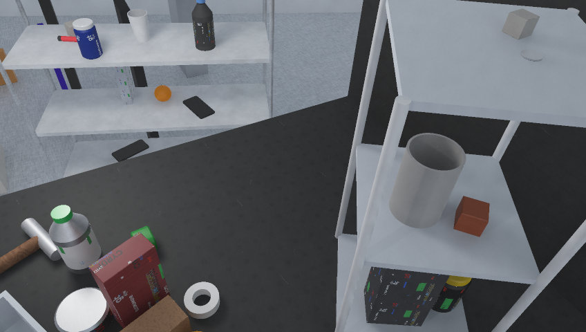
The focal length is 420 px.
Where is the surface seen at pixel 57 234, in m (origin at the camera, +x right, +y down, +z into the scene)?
(-0.394, 0.115, 0.706)

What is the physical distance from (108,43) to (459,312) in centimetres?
138.6

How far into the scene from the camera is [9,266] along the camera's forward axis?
768 millimetres

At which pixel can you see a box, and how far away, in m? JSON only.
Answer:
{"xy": [130, 279], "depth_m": 0.627}

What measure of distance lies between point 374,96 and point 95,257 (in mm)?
767

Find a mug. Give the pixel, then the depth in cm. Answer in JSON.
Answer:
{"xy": [424, 184], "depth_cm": 51.3}

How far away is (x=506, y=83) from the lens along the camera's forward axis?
385 mm

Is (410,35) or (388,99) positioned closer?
(410,35)

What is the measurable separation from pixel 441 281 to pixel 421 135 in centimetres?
23.0

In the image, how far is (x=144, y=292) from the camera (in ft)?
2.20

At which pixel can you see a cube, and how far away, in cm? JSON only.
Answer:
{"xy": [520, 23], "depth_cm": 44.0}

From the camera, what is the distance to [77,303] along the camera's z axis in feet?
2.29

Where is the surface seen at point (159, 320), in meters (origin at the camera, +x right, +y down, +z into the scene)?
(-0.209, 0.243, 0.663)

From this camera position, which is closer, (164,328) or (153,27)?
(164,328)

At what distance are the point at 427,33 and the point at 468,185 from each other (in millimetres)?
276

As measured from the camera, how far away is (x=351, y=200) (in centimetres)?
93.6

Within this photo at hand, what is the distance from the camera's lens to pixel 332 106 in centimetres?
118.6

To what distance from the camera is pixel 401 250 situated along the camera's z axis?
0.54 metres

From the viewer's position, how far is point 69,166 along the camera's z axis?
184.2 cm

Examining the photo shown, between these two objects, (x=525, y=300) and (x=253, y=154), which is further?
(x=253, y=154)
